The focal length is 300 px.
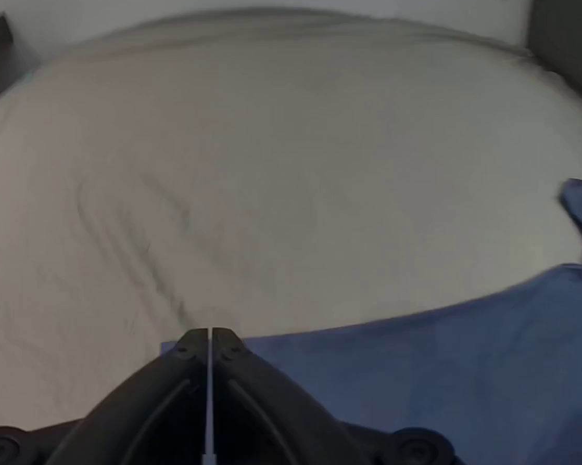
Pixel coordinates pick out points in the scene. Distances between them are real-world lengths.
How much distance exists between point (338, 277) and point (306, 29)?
2.211 feet

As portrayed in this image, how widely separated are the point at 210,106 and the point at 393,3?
37.88 inches

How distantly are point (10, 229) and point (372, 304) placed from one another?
1.163 feet

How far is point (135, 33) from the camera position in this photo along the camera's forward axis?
0.69m

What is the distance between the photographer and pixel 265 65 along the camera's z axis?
0.47m

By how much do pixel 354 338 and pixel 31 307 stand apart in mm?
248

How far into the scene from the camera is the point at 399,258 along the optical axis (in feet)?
0.77

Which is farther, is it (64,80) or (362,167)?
(64,80)

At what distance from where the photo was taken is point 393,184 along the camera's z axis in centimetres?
28.8

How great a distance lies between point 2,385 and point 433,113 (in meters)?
0.57

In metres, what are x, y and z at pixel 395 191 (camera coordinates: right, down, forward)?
(0.104, -0.038, 0.282)

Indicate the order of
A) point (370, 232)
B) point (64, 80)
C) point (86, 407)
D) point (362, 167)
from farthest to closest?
point (64, 80) > point (362, 167) > point (370, 232) > point (86, 407)

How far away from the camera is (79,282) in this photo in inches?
7.58

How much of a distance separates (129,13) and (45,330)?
1092 millimetres

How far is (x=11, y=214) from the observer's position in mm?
225

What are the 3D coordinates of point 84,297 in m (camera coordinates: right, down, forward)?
(-0.155, 0.055, 0.185)

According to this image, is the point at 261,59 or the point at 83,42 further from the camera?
the point at 83,42

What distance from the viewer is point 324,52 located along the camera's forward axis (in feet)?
1.72

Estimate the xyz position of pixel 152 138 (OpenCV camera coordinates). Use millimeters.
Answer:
(-166, -115, 318)

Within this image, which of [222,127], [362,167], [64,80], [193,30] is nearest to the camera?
[362,167]

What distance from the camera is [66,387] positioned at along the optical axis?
14.2 cm

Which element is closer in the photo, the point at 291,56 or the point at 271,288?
the point at 271,288

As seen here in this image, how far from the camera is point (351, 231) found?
0.812ft
